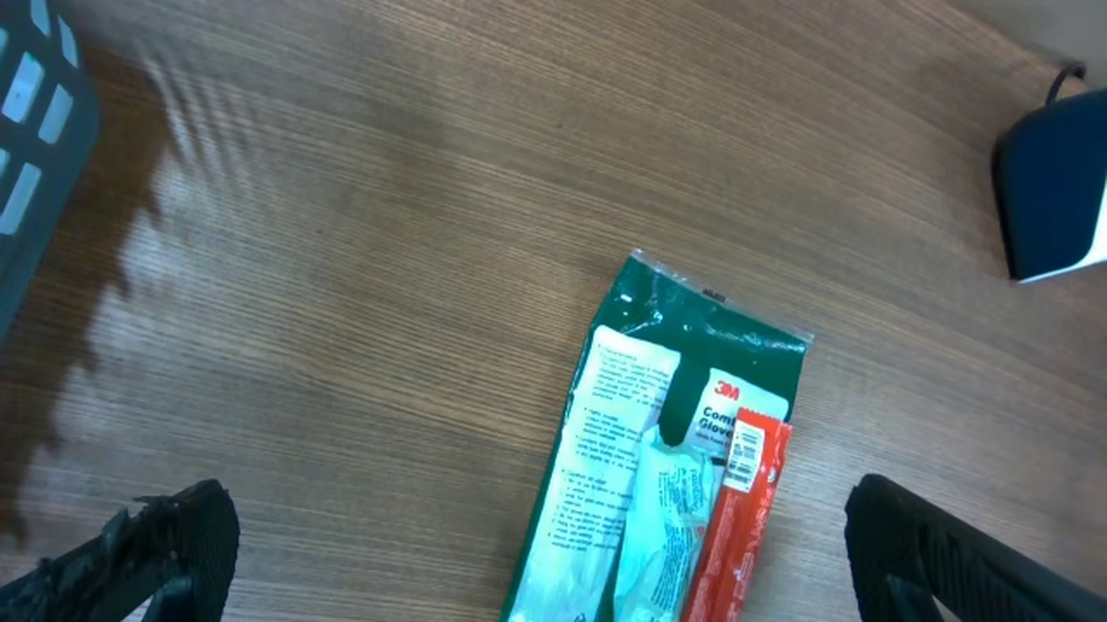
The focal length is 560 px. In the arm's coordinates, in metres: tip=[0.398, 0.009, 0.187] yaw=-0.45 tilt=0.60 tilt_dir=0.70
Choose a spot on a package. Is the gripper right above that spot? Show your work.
Package: pixel (685, 361)
Where the gripper would land: (446, 407)
Error right in the picture ≈ 0.131 m
Error up in the picture ≈ 0.025 m
Picture right, in the arm's axes = (cos(yaw), sin(yaw)) = (cos(-0.45), sin(-0.45)) = (0.900, -0.435)
Picture up, in the arm's axes = (-sin(yaw), cos(yaw)) = (0.435, 0.900)
Move = error right · picture right + error up · picture up = 0.131 · (0.900, -0.435) + 0.025 · (0.435, 0.900) = (0.129, -0.034) m
Target = tip + move = (0.398, 0.009) + (0.129, -0.034) = (0.527, -0.025) m
Distance to move = √(0.129² + (-0.034)²) = 0.133 m
Lined up (within 0.02 m)? 0.133 ≥ 0.02, so no
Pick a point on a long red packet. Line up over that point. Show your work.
Long red packet: pixel (758, 443)
Where the gripper would land: (446, 407)
Error right in the picture ≈ 0.177 m
Error up in the picture ≈ -0.021 m
Picture right, in the arm's axes = (cos(yaw), sin(yaw)) = (cos(-0.45), sin(-0.45)) = (0.900, -0.435)
Picture up, in the arm's axes = (-sin(yaw), cos(yaw)) = (0.435, 0.900)
Move = error right · picture right + error up · picture up = 0.177 · (0.900, -0.435) + (-0.021) · (0.435, 0.900) = (0.150, -0.096) m
Target = tip + move = (0.398, 0.009) + (0.150, -0.096) = (0.548, -0.087) m
Distance to move = √(0.150² + (-0.096)²) = 0.178 m
Already lined up (within 0.02 m)? 0.178 ≥ 0.02, so no
